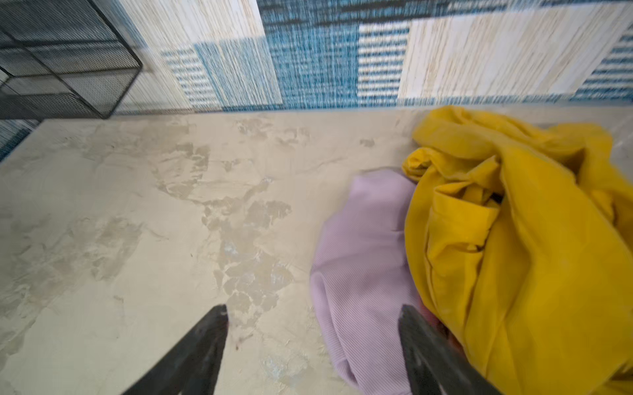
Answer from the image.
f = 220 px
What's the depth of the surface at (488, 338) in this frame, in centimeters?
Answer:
12.9 cm.
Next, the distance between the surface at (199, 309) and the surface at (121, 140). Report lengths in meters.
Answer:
0.380 m.
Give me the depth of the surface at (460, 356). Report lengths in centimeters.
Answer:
6.7 cm.
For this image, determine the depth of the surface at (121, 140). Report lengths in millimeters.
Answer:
436 mm.
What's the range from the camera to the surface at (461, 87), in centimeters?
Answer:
35.8 cm.
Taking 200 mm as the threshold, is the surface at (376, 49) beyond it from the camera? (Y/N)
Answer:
Y.
